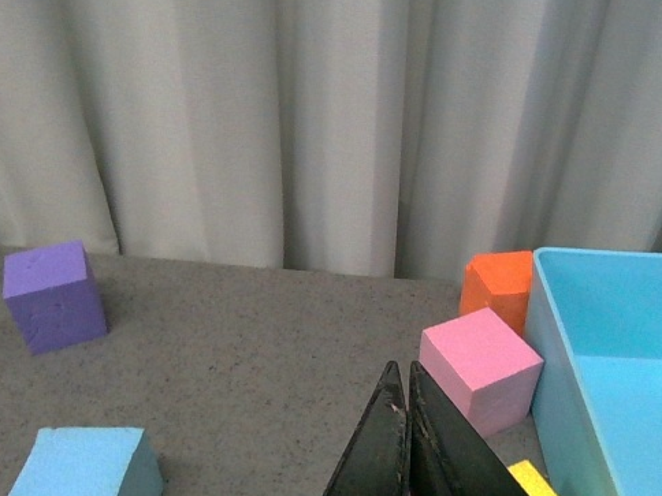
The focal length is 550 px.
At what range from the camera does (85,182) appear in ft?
1.691

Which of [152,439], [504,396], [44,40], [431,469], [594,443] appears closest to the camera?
[431,469]

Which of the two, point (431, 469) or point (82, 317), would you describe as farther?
point (82, 317)

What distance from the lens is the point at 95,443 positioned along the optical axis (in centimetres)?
29.9

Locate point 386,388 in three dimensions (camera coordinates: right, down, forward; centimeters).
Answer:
(0.9, 2.3, 9.0)

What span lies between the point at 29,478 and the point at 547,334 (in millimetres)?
309

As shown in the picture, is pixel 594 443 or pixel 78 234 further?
pixel 78 234

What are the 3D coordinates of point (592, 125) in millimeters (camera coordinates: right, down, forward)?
(243, -114, 497)

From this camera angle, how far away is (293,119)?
1.630ft

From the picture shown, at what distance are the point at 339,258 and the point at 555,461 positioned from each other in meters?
0.283

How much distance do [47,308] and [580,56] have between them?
1.615 ft

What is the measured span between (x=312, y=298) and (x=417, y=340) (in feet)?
0.354

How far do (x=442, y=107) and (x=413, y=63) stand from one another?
1.98 inches

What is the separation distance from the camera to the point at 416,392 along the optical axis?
8.7 cm

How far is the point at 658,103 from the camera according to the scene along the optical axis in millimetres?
440

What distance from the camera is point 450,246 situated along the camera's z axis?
55.3 cm

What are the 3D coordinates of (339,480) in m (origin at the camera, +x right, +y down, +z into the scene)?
(0.001, 0.030, 0.071)

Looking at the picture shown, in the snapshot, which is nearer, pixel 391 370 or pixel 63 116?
pixel 391 370

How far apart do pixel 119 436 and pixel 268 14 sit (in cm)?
32.4

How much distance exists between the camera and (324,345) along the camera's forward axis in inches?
17.99

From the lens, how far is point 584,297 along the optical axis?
0.406 meters

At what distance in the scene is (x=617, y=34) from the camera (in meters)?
0.452

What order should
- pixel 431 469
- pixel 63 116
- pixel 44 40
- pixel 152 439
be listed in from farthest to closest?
pixel 63 116 → pixel 44 40 → pixel 152 439 → pixel 431 469
